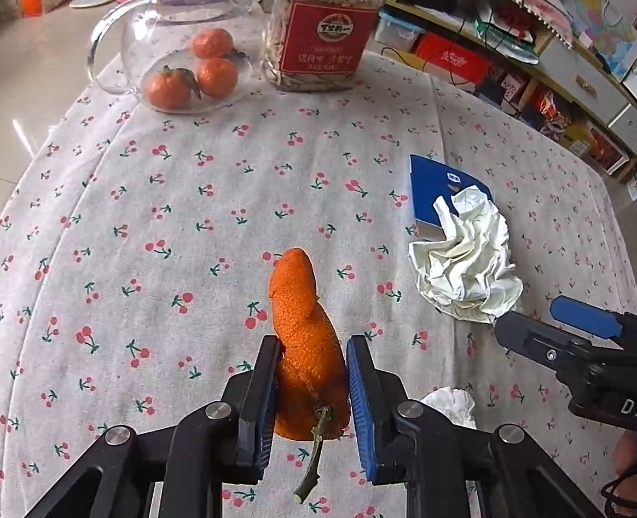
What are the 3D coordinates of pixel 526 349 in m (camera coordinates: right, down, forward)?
(0.102, 0.044, 0.138)

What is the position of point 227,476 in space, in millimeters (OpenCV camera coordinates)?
(-21, 49, 63)

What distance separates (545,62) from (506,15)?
0.735 ft

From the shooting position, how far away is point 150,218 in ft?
0.687

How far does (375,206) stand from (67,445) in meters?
0.274

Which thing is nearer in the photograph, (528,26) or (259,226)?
(259,226)

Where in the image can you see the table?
(195, 197)

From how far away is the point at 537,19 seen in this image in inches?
30.82

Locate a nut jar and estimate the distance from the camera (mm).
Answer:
(326, 17), 226 mm

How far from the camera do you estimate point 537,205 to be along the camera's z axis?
1.065ft

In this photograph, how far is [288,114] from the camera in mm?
279

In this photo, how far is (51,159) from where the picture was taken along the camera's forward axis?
0.208 metres

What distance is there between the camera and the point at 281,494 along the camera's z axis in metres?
0.155

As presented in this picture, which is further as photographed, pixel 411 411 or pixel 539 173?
pixel 539 173

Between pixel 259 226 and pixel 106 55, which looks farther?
pixel 106 55

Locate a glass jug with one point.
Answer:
(173,38)

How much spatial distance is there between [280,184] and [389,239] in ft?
0.298

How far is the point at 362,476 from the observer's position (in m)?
0.168

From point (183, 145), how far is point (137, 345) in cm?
15.6

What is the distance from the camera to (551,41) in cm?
77.6
